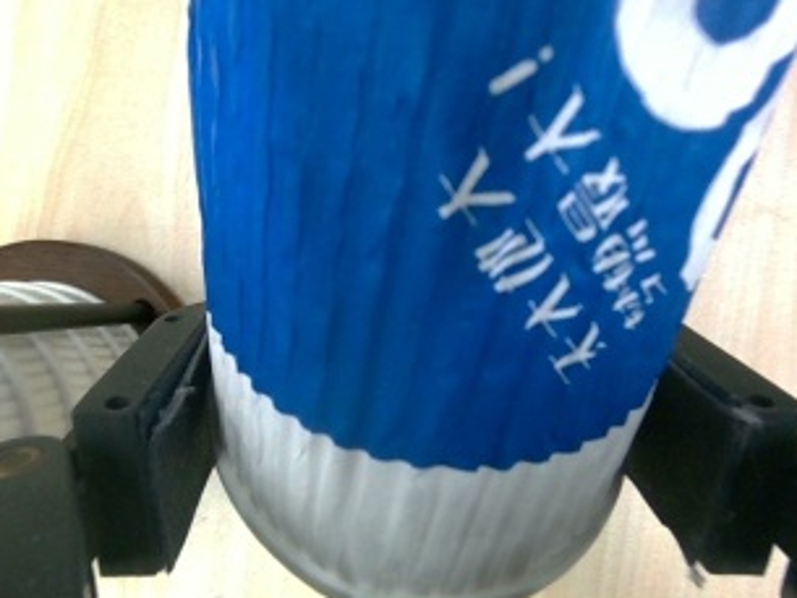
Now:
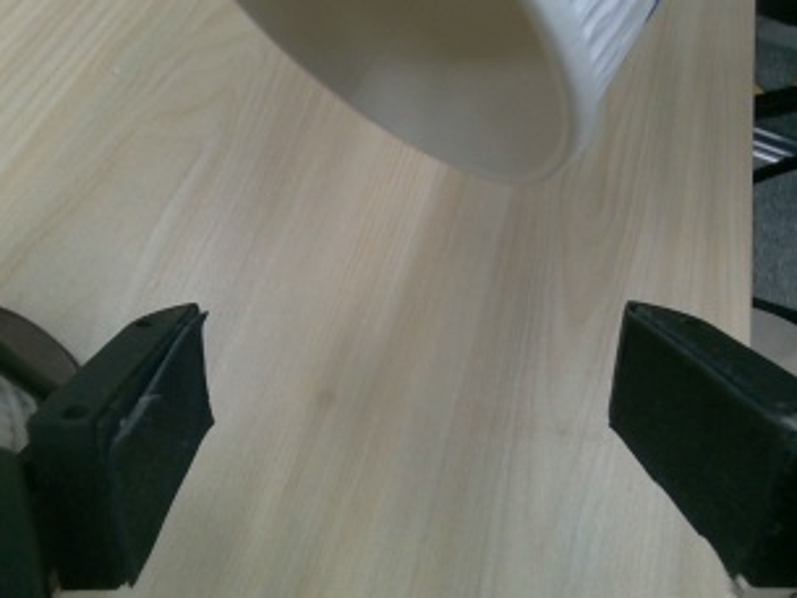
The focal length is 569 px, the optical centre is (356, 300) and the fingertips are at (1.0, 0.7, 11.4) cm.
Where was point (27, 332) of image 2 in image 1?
[92, 257]
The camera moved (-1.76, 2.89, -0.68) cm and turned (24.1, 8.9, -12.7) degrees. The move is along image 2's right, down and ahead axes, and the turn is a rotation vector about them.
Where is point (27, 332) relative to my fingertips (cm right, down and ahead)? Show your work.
In image 1: (92, 257)
Lens distortion: small
Without the rotation = (92, 257) rotated by (-24.1, -8.9, 12.7) degrees = (-48, 432)
Parallax in y = 432 - 332 = 100 px
Pixels from centre = 432 - 300 = 132 px
Depth = (focal length * move down - pixels from centre * move ahead) / parallax = (569 * 2.89 - 132 * (-0.68)) / 100 = (1644.41 - (-89.76)) / 100 = 1734.17 / 100 = 17.3 cm
Right of the camera = (x - centre x) * depth / focal length = (27 - 356) * 17.3 / 569 = -10.0 cm
Down from the camera = (y - centre y) * depth / focal length = (332 - 300) * 17.3 / 569 = 1.0 cm
From the fingertips = (right, down, depth) - fingertips = (-10.0, 1.0, 17.3) - (1.0, 0.7, 11.4) = (-11.0, 0.3, 5.9) cm
Between the fingers? no
